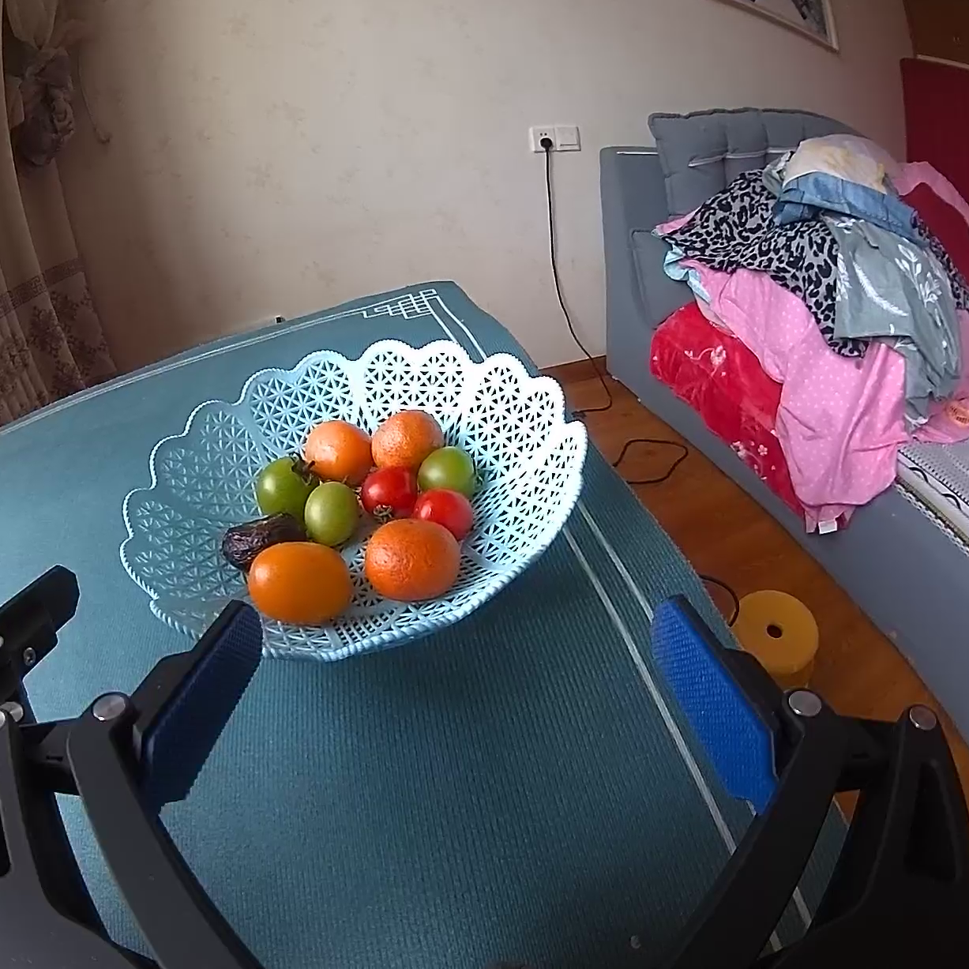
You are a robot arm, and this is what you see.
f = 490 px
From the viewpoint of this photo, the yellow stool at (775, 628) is 759 millimetres away.
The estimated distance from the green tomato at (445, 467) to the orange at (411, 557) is 66 millimetres.
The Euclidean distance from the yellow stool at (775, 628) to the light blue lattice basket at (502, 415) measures 849 millimetres.
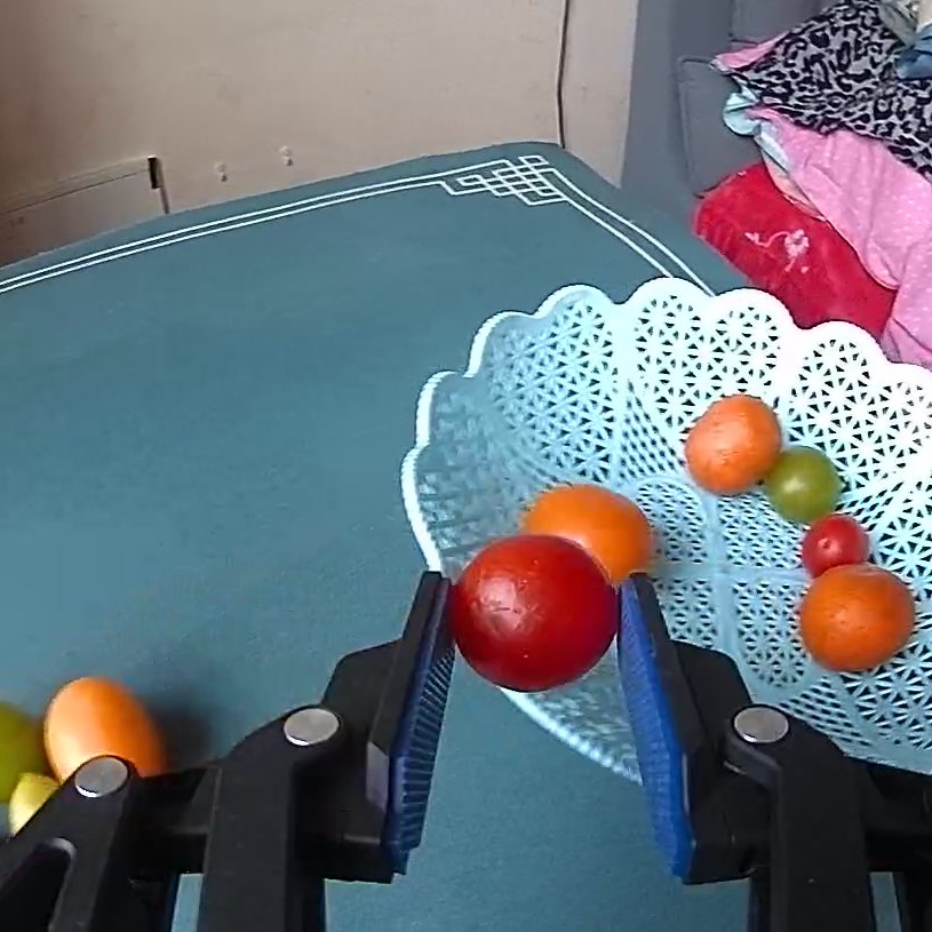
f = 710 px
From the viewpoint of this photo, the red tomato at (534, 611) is 114 millimetres away.
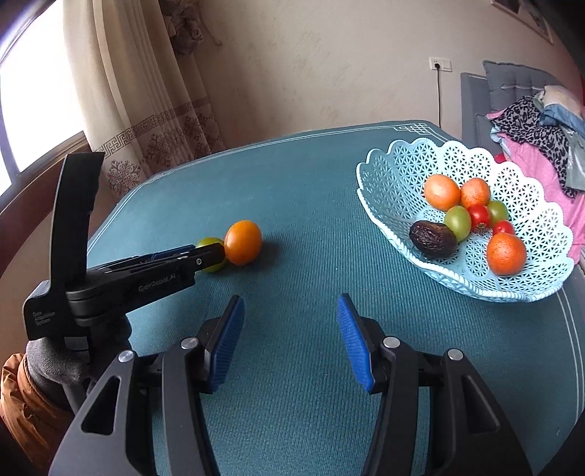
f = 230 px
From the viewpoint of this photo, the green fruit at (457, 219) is 153 millimetres away.
